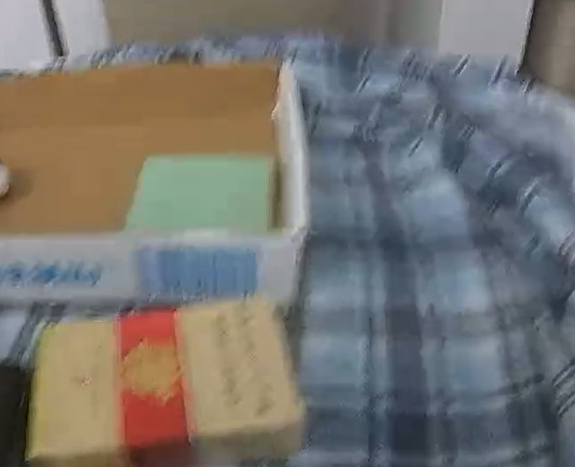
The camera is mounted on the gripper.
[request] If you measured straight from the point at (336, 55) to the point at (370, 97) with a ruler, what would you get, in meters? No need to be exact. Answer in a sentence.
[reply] The segment joining the point at (336, 55) and the point at (370, 97) has a length of 0.06 m.
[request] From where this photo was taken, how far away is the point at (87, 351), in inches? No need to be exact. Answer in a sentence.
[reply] The point at (87, 351) is at a depth of 7 in.
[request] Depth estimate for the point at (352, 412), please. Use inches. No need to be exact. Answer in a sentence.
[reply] The point at (352, 412) appears at a camera distance of 7 in.
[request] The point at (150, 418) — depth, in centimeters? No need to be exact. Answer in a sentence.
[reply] From the viewpoint of this photo, the point at (150, 418) is 15 cm away.
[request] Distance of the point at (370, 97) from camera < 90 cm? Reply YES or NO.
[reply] YES.
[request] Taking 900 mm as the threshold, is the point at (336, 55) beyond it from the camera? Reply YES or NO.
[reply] NO.
